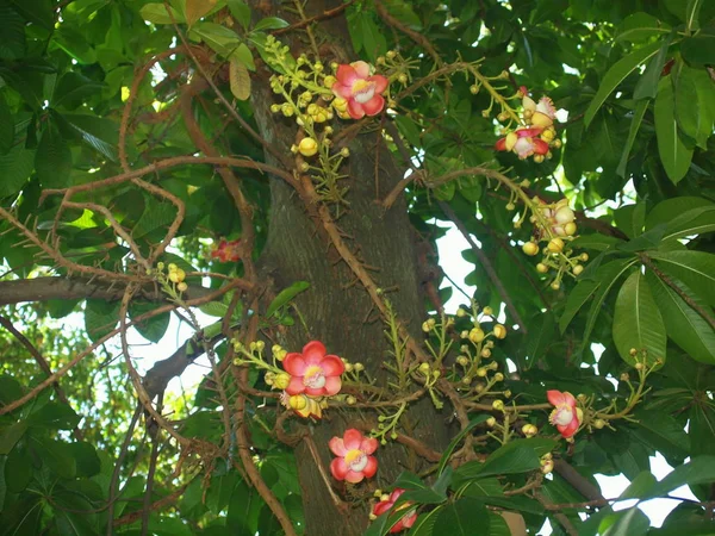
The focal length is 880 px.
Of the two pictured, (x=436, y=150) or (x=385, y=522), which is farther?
(x=436, y=150)

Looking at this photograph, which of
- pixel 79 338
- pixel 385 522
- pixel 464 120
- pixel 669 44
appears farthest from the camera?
pixel 79 338

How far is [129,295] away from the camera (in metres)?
1.18

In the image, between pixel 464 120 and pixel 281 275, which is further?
pixel 464 120

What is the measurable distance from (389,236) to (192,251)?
88.5 inches

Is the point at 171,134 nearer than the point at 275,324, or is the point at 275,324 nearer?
the point at 275,324

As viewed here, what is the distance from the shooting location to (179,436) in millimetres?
1163

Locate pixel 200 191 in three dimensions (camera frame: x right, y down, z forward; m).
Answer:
(-0.41, -0.20, 2.29)

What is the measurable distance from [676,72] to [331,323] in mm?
653

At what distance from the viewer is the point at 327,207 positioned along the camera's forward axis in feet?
4.72

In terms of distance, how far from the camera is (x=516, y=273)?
2.36 m

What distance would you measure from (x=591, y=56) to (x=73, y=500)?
221 centimetres

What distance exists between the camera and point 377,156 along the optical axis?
1.60 metres

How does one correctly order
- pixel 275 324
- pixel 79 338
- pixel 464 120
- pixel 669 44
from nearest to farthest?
pixel 669 44 → pixel 275 324 → pixel 464 120 → pixel 79 338

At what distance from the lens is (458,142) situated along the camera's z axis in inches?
83.5

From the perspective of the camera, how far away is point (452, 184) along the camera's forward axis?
6.23 feet

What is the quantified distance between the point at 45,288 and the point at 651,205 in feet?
4.13

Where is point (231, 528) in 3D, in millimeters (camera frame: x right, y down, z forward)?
(-258, 535, 1812)

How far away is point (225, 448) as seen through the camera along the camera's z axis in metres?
1.23

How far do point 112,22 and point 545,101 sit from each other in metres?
1.48

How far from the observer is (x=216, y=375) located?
124 cm

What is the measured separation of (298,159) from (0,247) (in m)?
1.07

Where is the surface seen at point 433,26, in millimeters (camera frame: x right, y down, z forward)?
(199, -636, 2326)
